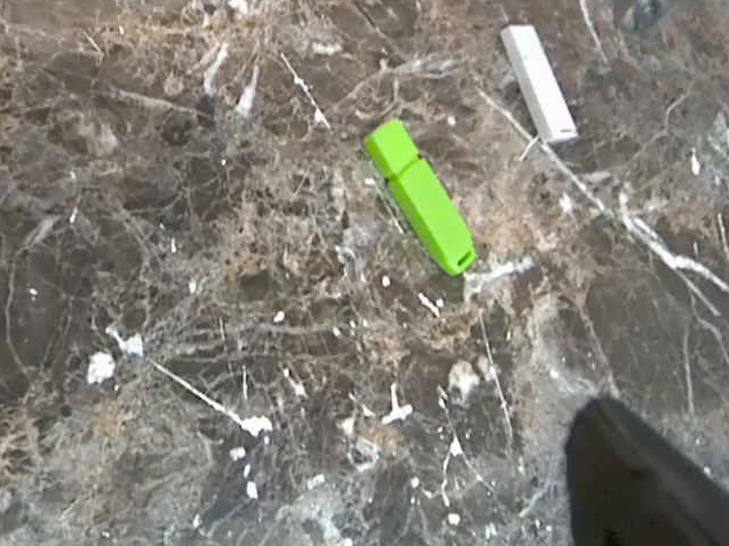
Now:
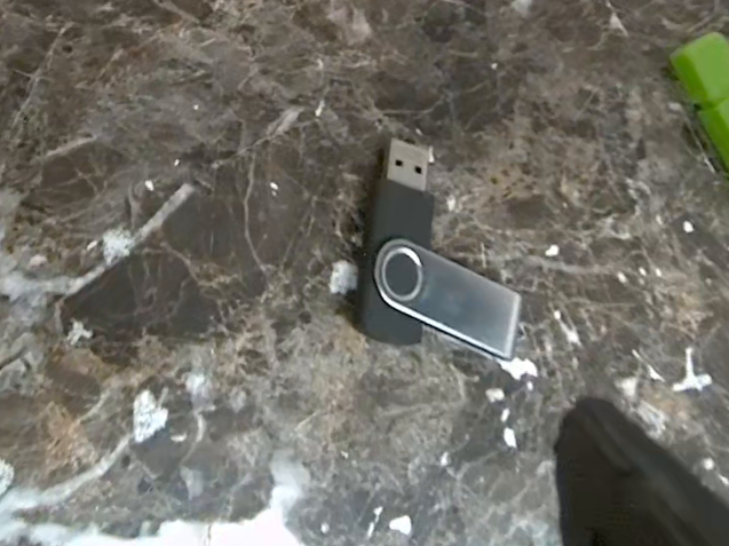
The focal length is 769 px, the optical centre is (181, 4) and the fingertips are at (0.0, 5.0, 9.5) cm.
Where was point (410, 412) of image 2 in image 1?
[164, 483]
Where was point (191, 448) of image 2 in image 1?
out of view
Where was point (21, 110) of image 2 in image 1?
out of view
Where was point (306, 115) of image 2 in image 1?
[60, 222]
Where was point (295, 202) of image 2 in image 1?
[53, 304]
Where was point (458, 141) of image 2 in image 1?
[196, 231]
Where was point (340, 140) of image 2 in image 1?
[92, 242]
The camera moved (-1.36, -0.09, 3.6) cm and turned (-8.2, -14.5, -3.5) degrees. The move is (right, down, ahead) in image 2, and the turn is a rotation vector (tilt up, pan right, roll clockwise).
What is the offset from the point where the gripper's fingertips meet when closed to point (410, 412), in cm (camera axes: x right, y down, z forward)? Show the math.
Match in image 1: (164, 483)
Lens distortion: small
With the camera's turn undone = (164, 483) rotated by (8.2, 14.5, 3.5) degrees = (331, 354)
Disparity in x = 331 - 410 = -79 px
Pixels from centre = 331 - 181 = 150 px
Depth = (focal length * move right - pixels from centre * move ahead) / disparity = (769 * (-1.36) - 150 * 3.6) / (-79) = (-1045.84 - 540) / (-79) = -1585.84 / (-79) = 20.1 cm
Right of the camera: about 6.0 cm
Down from the camera: about 10.0 cm
From the fingertips = (right, down, depth) - fingertips = (6.0, 10.0, 20.1) - (0.0, 5.0, 9.5) = (6.0, 5.0, 10.6) cm
Between the fingers? no
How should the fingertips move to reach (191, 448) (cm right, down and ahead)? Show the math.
Match in image 1: out of view, so can't triangulate
Estimated depth: about 19.1 cm
Right of the camera: about 0.2 cm
Down from the camera: about 10.3 cm
From the fingertips = (right, down, depth) - fingertips = (0.2, 10.3, 19.1) - (0.0, 5.0, 9.5) = (0.2, 5.3, 9.6) cm
Between the fingers? no
